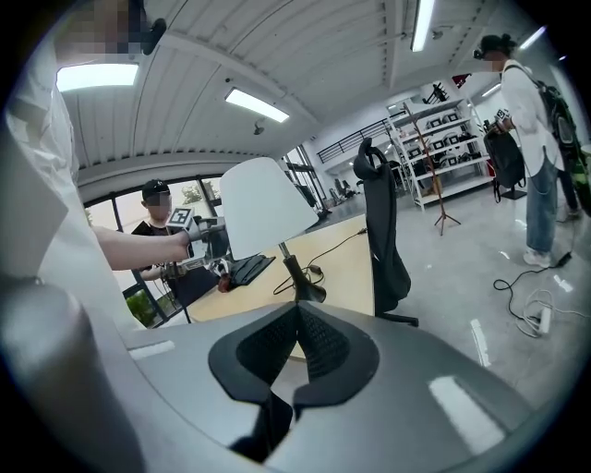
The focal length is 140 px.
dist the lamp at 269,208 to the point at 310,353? 0.206 m.
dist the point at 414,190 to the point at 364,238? 3.194 m.
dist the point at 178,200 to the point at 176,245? 2.817 m.
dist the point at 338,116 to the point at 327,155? 2.116 m.
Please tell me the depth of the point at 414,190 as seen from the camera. 2.534 m.
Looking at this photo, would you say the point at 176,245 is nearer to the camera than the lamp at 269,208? No.
